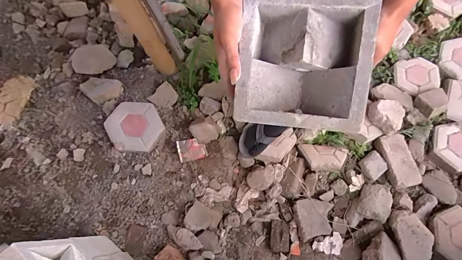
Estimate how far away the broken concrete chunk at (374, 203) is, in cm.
98.2
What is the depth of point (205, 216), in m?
0.928
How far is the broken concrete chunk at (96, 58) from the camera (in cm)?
116.4
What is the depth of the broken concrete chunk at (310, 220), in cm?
99.5
